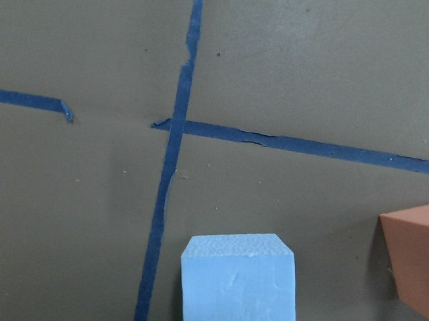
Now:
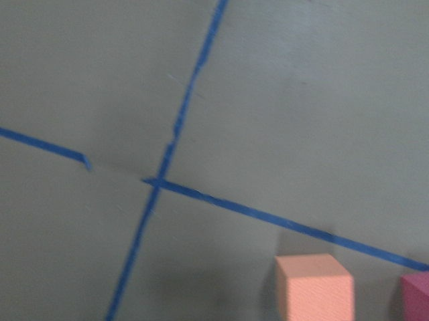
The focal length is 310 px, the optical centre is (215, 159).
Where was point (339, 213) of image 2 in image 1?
out of view
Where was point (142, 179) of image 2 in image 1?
[153, 124]
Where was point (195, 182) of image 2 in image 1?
[232, 115]
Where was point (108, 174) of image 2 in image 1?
[102, 124]
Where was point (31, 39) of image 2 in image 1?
out of view
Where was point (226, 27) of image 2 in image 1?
out of view
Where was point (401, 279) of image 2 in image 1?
out of view
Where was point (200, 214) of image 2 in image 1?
[246, 163]
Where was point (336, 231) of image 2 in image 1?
out of view
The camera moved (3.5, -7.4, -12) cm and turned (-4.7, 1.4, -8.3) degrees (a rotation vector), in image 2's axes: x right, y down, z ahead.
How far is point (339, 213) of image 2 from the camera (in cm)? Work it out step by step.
In image 1: out of view, so can't triangulate
Depth by eye ≈ 34.2 cm
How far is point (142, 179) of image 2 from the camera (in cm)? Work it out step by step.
In image 1: (153, 124)
Lens distortion: small
Corrected for the turn = (153, 124) rotated by (4.7, -1.4, 8.3) degrees = (152, 88)
Disparity in y = 88 − 179 = -91 px
Pixels from centre = 88 − 159 = -71 px
Depth = (focal length × move down − pixels from centre × move ahead) ÷ disparity = (310 × (-7.4) − (-71) × (-12)) ÷ (-91) = (-2294 − 852) ÷ (-91) = -3146 ÷ (-91) = 34.6 cm
